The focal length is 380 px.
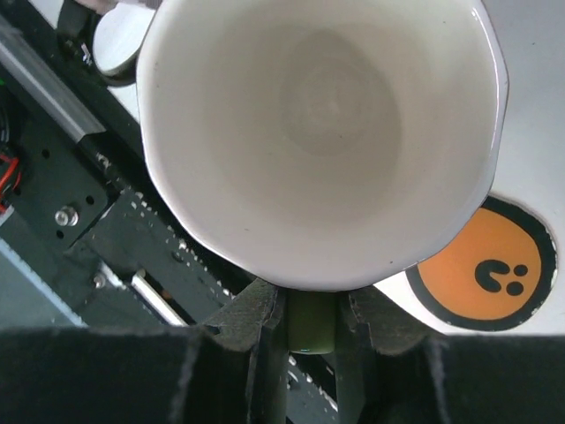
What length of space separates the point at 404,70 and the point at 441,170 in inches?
1.05

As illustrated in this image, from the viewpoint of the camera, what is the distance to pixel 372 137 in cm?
10.4

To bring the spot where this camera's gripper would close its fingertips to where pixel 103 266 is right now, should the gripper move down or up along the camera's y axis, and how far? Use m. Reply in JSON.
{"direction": "down", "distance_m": 0.022}

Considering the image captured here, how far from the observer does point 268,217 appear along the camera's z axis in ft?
0.345

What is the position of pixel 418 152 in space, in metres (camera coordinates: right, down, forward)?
(0.035, -0.015, 0.094)

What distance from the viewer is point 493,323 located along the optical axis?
0.728 feet

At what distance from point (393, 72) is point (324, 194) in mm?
37

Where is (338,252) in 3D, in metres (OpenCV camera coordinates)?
(0.015, 0.010, 0.099)

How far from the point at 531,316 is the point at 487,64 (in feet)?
0.646

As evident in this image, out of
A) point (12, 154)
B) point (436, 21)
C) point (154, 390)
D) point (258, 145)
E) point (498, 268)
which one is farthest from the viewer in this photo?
point (12, 154)

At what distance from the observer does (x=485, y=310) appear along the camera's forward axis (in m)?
0.221

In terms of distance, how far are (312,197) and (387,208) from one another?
2.1cm

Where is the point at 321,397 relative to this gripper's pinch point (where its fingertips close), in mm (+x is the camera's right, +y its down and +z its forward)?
(16, 118, 125)

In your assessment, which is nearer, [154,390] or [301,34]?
[154,390]

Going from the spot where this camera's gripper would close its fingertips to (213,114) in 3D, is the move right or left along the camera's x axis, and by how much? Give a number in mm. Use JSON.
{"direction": "left", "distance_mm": 30}

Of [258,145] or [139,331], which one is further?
[258,145]

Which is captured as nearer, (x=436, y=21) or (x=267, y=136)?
(x=436, y=21)

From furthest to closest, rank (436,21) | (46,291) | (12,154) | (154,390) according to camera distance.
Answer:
1. (46,291)
2. (12,154)
3. (436,21)
4. (154,390)

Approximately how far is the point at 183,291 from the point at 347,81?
216 mm

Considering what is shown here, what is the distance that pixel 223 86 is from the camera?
0.324 ft

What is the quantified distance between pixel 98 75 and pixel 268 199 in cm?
10.5

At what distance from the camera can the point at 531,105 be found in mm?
181

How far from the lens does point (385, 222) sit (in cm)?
9.7

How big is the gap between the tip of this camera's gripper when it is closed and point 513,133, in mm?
129

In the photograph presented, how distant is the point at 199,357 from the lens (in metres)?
0.034

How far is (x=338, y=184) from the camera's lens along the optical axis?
0.352ft

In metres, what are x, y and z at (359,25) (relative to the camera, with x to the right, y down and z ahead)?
(0.019, -0.045, 0.090)
